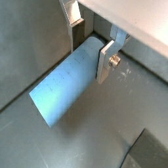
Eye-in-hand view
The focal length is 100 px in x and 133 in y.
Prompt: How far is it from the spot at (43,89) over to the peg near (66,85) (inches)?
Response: 1.0in

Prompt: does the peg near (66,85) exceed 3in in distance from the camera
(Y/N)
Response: Y

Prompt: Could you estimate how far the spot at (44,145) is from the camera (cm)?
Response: 17.7cm

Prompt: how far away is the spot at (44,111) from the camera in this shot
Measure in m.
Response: 0.110m

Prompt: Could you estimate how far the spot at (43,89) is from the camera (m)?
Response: 0.115m

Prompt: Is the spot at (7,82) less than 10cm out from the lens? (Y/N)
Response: N

